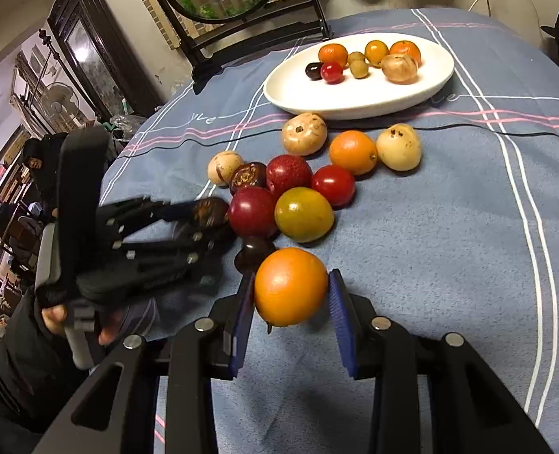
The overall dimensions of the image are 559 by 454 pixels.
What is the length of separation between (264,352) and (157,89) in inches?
73.55

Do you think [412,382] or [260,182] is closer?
[412,382]

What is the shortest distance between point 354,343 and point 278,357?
88mm

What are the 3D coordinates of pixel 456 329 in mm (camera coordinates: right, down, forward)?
(98, 59, 106)

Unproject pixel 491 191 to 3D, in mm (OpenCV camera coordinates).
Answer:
(156, -24, 134)

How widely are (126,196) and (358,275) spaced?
0.386 metres

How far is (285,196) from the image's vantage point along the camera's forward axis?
17.1 cm

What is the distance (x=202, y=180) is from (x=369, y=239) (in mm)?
210

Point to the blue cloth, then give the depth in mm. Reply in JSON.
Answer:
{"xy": [460, 253], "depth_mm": 127}

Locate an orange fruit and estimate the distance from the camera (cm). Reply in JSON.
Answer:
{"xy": [291, 286], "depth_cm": 10.4}

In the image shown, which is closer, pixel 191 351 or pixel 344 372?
pixel 191 351

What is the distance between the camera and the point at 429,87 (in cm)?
17.5

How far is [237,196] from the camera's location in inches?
7.50

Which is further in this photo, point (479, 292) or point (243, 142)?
point (243, 142)

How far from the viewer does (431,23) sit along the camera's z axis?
0.983ft

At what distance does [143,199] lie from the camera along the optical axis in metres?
0.216

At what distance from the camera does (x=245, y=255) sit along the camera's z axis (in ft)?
0.576

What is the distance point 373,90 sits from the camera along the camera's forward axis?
0.252 m

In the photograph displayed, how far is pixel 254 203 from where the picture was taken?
0.183 metres
